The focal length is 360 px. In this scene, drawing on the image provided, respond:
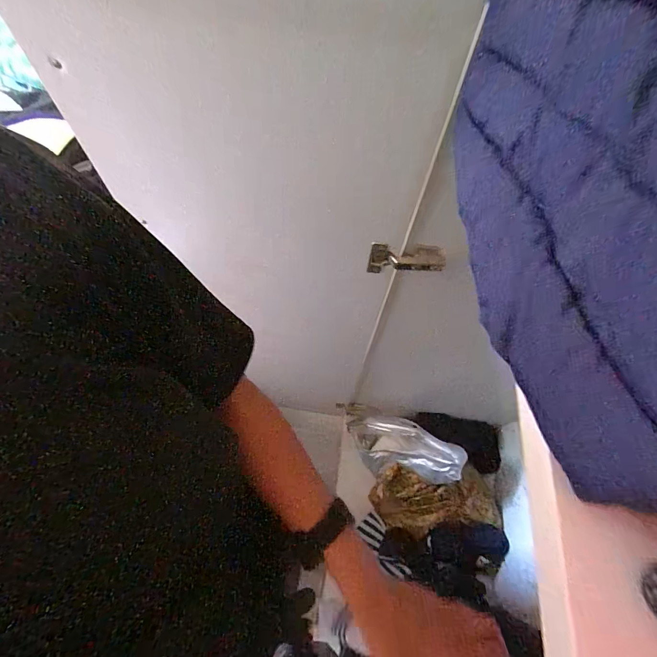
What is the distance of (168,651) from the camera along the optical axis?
0.946 feet

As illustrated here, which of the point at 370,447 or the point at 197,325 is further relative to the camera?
the point at 370,447

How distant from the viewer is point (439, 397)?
41.33 inches

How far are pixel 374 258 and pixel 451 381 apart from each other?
2.118ft

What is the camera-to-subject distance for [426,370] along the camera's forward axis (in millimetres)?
1013

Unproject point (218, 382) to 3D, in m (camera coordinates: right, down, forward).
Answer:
(-0.106, 0.052, 0.343)

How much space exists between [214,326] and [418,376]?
0.796 meters

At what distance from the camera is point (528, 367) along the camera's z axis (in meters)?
0.123

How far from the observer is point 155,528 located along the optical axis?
31.8cm

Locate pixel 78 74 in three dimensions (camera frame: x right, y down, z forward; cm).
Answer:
(-22.9, -23.3, 32.8)

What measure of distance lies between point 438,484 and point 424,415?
0.666 ft

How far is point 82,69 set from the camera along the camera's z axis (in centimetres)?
32.2

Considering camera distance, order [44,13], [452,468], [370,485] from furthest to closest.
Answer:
1. [370,485]
2. [452,468]
3. [44,13]

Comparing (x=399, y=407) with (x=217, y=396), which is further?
(x=399, y=407)

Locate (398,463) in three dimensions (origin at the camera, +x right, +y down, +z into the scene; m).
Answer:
(0.203, 0.391, 1.037)

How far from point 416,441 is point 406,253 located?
2.405 ft

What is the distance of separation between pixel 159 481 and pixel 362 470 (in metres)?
0.869

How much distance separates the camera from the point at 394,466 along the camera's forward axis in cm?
104.4

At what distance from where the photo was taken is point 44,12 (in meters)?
0.282

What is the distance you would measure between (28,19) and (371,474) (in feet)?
3.621

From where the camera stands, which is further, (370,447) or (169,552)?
(370,447)

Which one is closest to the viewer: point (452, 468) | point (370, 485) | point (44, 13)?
point (44, 13)

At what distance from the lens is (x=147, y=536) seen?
12.36 inches
